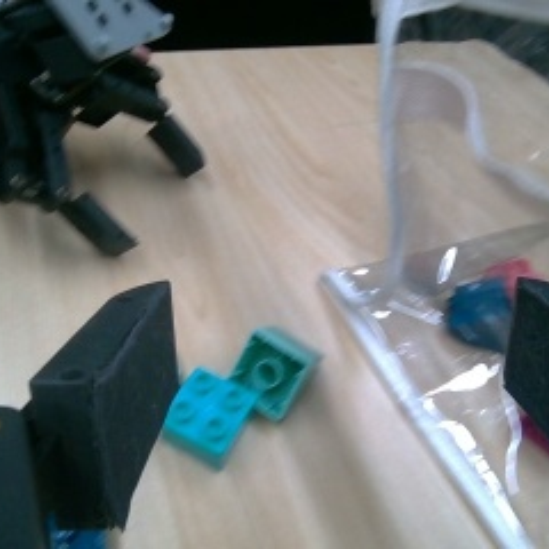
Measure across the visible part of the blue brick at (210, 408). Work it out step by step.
True size ~ 3.3 cm
Edge pixels: (188, 450), (227, 380)
Size in the image = sqrt((227 - 188)**2 + (450 - 380)**2) = 80 px
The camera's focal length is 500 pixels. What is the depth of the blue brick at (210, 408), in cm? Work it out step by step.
Depth = focal length * true size / size in the image = 500 * 3.3 / 80 = 20.6 cm
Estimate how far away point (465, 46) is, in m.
0.20
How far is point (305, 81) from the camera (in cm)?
48.0
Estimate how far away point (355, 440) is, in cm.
23.7
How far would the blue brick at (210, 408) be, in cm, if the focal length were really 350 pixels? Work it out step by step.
Depth = focal length * true size / size in the image = 350 * 3.3 / 80 = 14.4 cm
